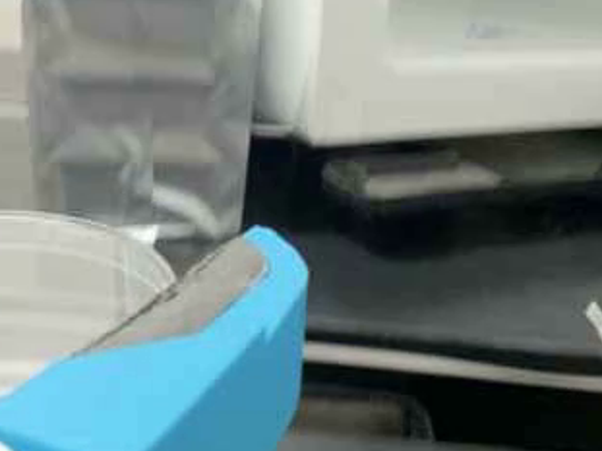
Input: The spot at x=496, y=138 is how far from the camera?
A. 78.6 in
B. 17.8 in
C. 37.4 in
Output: B
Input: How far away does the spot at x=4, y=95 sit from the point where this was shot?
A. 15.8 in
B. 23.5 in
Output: B
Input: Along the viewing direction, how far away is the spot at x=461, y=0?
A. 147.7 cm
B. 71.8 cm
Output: B
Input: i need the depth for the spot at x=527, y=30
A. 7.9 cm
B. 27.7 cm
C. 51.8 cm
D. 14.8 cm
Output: C
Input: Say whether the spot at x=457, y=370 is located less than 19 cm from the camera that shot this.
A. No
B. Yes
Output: A
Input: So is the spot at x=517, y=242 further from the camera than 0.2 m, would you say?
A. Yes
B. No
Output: A
